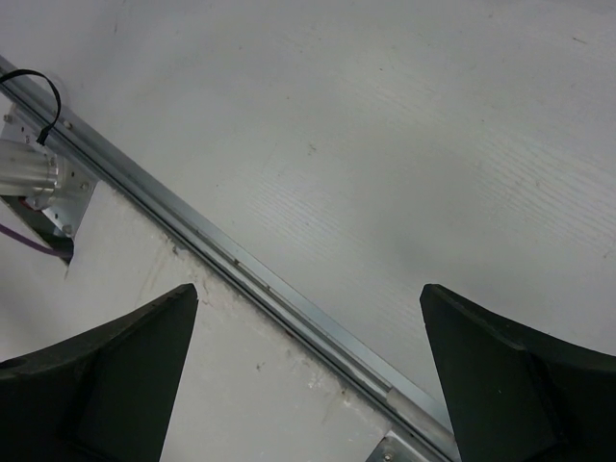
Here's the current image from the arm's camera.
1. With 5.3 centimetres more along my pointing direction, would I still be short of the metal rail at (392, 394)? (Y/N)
N
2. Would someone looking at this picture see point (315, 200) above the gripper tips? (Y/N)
Y
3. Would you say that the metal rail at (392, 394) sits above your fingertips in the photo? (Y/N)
N
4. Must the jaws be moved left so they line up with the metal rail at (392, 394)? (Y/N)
N
